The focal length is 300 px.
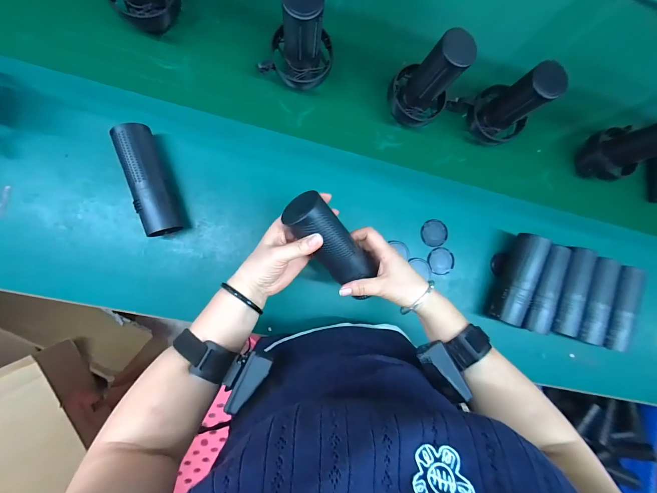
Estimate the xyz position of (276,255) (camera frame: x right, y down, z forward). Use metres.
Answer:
(-0.059, 0.010, 0.330)

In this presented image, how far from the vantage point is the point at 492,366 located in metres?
0.34

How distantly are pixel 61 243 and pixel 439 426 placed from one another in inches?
22.60

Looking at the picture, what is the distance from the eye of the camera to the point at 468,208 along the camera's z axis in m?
0.58

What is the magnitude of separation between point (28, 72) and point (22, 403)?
0.52 metres

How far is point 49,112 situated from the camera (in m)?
0.47

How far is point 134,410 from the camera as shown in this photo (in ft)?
0.92

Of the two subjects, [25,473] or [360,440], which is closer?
[360,440]

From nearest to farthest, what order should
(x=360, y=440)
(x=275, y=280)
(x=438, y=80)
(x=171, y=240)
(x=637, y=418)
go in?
(x=360, y=440) → (x=275, y=280) → (x=438, y=80) → (x=171, y=240) → (x=637, y=418)

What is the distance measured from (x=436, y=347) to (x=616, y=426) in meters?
1.32

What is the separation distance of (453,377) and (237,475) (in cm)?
25.4

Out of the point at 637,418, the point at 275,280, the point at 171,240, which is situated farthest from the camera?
the point at 637,418

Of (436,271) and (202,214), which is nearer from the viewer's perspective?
(202,214)

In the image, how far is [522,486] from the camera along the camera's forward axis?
170 mm

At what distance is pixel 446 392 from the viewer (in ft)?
1.08

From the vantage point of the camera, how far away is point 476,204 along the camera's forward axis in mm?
590

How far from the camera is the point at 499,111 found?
50.0cm

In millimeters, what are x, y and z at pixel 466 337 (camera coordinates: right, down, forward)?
(164, 108, 349)

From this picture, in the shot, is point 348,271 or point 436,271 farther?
point 436,271

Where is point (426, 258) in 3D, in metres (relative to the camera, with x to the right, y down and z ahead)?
(0.182, 0.022, 0.547)

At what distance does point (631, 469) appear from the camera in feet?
3.80

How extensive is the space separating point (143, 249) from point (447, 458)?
1.635 feet

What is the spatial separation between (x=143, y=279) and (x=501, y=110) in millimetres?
657
